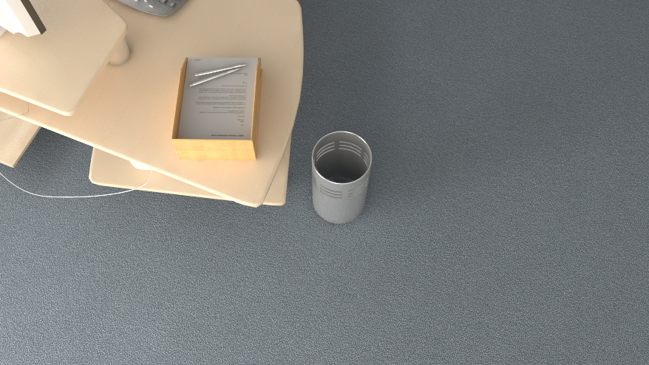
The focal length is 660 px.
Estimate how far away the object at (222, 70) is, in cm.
192.4
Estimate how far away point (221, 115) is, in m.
1.84
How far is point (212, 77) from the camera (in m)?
1.91
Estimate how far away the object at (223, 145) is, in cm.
192.3
